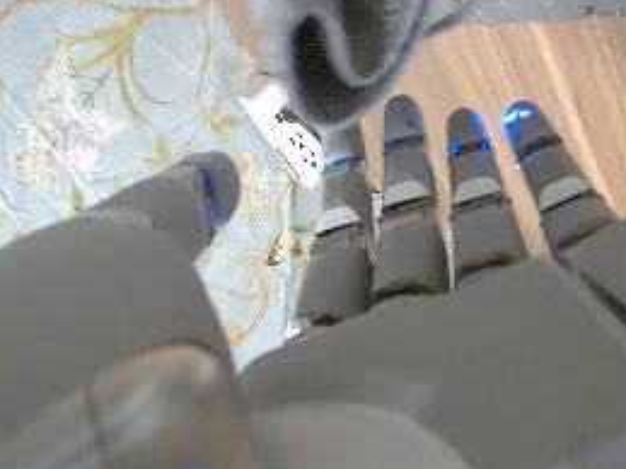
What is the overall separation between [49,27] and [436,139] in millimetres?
464

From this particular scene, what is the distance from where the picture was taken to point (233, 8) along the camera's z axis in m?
0.619

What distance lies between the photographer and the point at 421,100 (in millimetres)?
393

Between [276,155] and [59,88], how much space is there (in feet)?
0.928

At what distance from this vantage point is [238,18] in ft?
2.075

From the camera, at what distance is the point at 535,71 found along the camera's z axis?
26.7cm

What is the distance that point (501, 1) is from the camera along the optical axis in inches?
9.91

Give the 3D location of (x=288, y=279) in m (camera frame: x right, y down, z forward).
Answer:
(-0.035, 0.057, 0.813)

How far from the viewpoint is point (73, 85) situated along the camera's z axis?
0.633 m

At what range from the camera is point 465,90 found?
0.334m

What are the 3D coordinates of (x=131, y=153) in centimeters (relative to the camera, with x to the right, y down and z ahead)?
(-22.6, -9.6, 67.9)

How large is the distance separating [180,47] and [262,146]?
162 mm

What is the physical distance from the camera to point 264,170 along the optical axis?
75.7 cm

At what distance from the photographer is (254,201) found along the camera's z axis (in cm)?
76.4

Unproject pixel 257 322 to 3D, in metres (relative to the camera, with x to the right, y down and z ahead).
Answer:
(-0.080, 0.115, 0.809)
